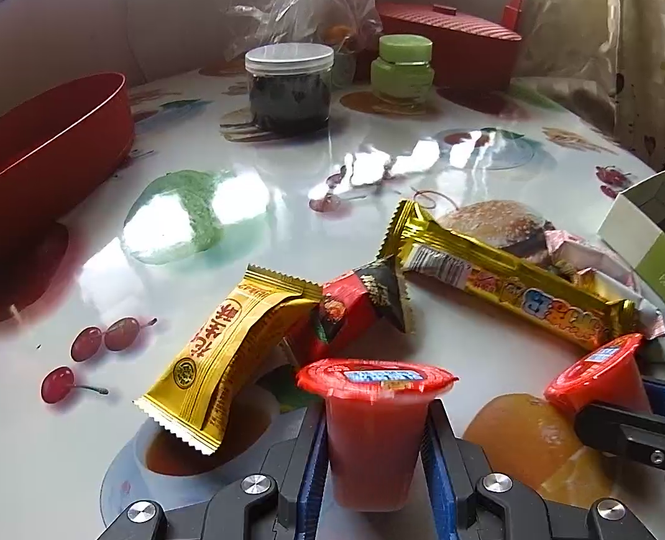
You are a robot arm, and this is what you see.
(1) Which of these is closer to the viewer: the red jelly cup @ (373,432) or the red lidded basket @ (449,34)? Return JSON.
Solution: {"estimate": "red jelly cup"}
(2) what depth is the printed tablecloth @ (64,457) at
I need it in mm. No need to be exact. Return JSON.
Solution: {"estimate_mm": 117}
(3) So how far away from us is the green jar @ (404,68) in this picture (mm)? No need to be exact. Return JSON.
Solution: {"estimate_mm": 317}
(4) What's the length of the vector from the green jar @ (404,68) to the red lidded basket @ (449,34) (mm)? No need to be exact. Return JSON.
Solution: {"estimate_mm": 102}
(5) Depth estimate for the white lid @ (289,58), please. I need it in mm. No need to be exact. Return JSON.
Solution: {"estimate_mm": 258}
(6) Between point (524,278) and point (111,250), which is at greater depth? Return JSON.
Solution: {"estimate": "point (111,250)"}
